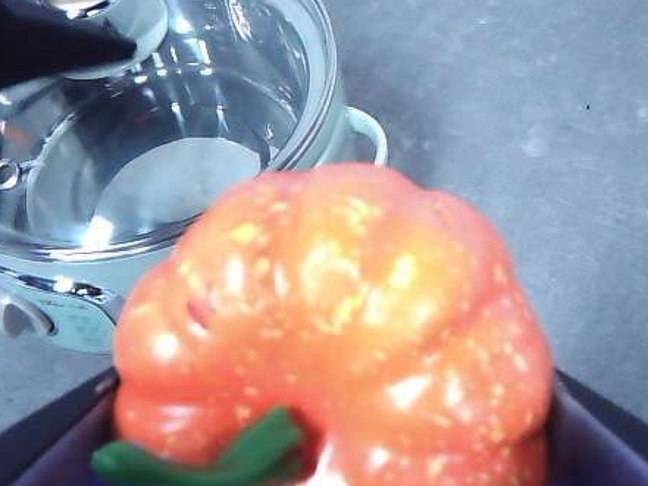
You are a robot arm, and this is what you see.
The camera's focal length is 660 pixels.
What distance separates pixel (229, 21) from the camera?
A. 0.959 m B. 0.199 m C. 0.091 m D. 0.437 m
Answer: D
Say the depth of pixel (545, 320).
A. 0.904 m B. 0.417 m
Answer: B
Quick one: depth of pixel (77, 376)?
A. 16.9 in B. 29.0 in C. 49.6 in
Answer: A
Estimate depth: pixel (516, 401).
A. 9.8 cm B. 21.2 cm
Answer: A
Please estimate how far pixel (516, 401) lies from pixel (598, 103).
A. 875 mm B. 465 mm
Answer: B
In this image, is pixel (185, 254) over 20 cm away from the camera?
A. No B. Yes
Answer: A
